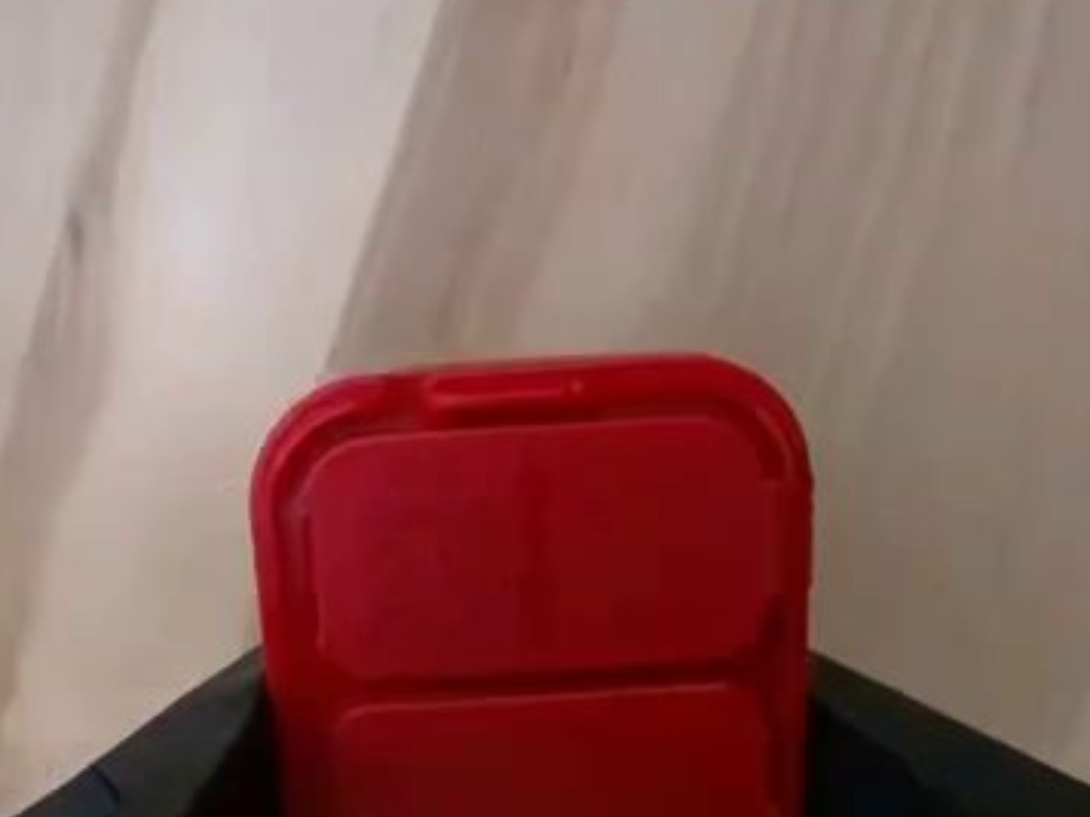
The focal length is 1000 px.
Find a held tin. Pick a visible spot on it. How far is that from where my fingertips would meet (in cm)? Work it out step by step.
Where the fingertips would meet: pixel (513, 691), depth ≈ 11.0 cm
Held tin: pixel (537, 708), depth ≈ 8.4 cm
Ahead = object depth - fingertip depth = 8.4 - 11.0 = -2.6 cm
Right of the fingertips ≈ 0.0 cm
Down from the fingertips ≈ -0.3 cm
Straight-line distance = √(ahead² + right² + down²) = √((-2.6)² + 0.0² + (-0.3)²) = 2.6 cm
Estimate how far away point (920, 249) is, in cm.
15.8
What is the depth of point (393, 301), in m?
0.16
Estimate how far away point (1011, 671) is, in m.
0.17
